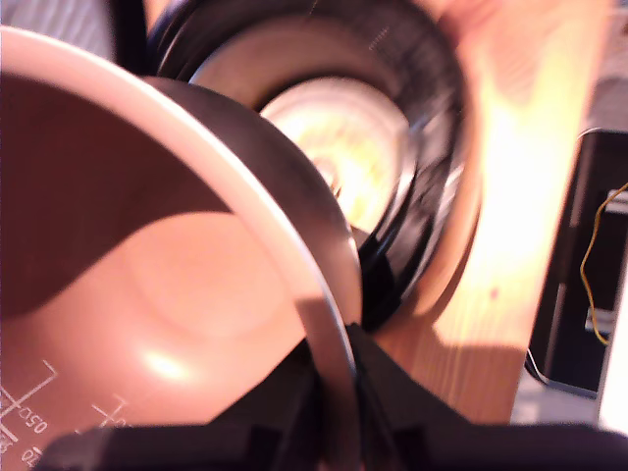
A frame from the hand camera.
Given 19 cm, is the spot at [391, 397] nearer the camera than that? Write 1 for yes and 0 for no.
1
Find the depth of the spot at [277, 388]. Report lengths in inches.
Depth: 3.7 in.
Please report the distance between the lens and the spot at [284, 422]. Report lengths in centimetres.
I'd estimate 8.0 cm.
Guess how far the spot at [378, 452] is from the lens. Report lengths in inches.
About 3.5 in from the camera.
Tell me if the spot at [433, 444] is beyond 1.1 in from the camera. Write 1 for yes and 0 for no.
1
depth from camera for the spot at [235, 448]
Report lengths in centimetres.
The camera is 5.5 cm from the spot at [235, 448].
